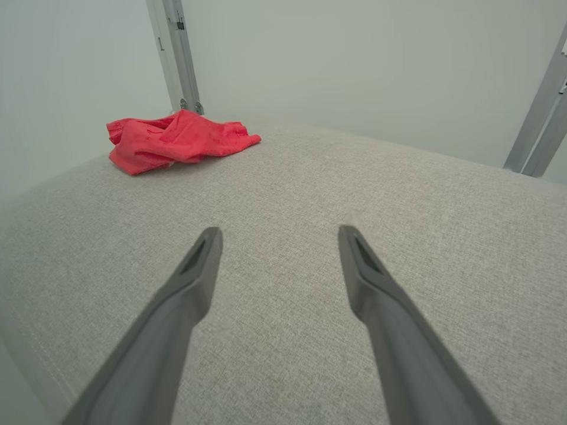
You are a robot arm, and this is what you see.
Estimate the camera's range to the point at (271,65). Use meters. 0.83
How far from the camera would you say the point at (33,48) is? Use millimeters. 589
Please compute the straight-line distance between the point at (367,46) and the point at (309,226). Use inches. 23
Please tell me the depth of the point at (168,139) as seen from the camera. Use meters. 0.37
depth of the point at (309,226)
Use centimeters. 29
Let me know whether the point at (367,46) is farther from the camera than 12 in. yes
